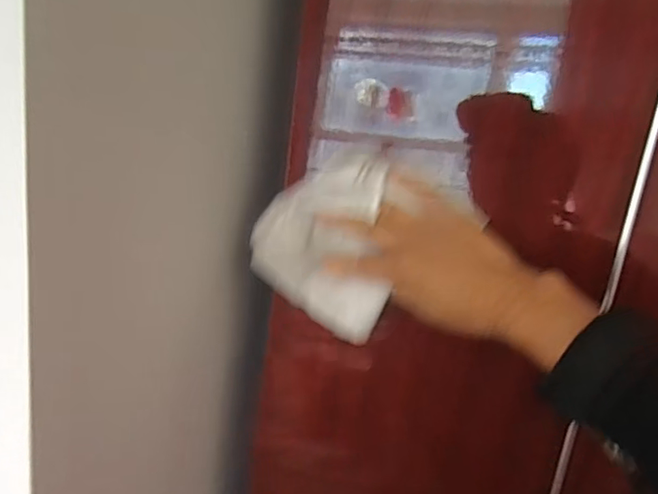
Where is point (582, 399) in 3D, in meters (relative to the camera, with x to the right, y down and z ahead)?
(0.143, 0.086, 0.296)

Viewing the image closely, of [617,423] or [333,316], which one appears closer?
[617,423]

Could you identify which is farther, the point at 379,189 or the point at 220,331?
the point at 220,331

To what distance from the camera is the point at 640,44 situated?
1.191 ft

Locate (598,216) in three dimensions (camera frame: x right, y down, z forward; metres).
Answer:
(0.203, -0.023, 0.394)

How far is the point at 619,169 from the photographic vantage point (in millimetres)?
385

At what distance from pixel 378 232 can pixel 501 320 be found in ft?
0.378

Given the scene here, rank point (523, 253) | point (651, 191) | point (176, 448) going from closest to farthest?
point (651, 191) → point (523, 253) → point (176, 448)

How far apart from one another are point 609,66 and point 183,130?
0.316 meters

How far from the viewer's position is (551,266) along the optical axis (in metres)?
0.410

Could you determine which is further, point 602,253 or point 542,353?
point 602,253

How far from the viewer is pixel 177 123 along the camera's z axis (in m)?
0.397

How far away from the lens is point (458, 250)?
36.9cm

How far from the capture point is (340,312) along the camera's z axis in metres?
0.418

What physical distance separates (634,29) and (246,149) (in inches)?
12.14

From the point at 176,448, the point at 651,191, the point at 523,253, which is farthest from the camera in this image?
the point at 176,448

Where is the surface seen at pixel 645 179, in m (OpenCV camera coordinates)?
(0.229, -0.049, 0.378)

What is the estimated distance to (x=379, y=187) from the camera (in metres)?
0.401

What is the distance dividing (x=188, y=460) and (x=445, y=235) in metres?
0.314

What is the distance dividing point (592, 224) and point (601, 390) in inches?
6.08

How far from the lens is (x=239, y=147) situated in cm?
45.1

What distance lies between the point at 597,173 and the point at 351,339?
0.226 m

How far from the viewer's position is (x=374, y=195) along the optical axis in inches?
15.84
